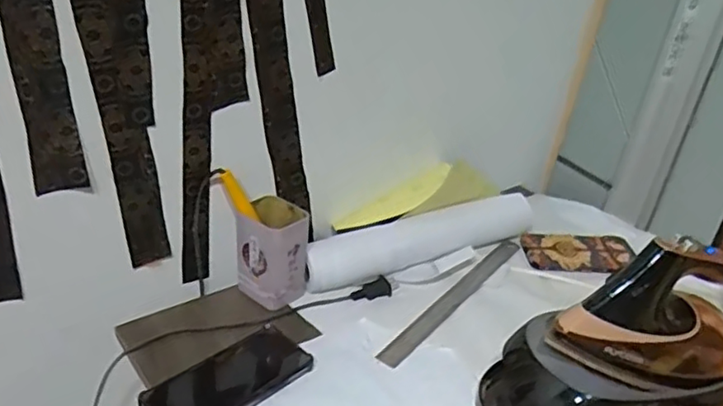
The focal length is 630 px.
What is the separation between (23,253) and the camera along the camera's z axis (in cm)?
65.1

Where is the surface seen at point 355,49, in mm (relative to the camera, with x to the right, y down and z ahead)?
(-8, -188, 770)

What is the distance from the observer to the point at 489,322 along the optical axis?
763mm

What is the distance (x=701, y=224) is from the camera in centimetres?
84.6

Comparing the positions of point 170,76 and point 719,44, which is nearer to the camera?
point 170,76

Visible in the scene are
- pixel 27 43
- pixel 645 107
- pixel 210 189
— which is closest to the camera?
pixel 27 43

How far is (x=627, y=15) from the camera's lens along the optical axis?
37.52 inches

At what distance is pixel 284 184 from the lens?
0.802m

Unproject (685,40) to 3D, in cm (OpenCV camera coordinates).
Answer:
(43.4, -21.7, 84.0)

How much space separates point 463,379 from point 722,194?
0.438 metres

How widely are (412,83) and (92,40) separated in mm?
411

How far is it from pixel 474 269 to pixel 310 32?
0.379m

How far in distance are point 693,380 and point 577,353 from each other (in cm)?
12.9

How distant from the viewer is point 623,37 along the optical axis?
3.188 ft

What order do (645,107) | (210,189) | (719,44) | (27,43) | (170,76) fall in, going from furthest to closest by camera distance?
(645,107), (719,44), (210,189), (170,76), (27,43)

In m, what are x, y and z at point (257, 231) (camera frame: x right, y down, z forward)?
(-0.121, 0.033, 0.726)

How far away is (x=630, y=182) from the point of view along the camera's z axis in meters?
0.940

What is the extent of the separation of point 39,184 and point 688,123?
0.813 meters

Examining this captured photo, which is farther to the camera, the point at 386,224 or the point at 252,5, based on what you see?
the point at 386,224

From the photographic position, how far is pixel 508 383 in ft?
2.118

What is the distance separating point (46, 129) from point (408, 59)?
439 millimetres

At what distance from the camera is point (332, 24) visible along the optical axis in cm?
73.5

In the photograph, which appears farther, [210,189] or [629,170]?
[629,170]
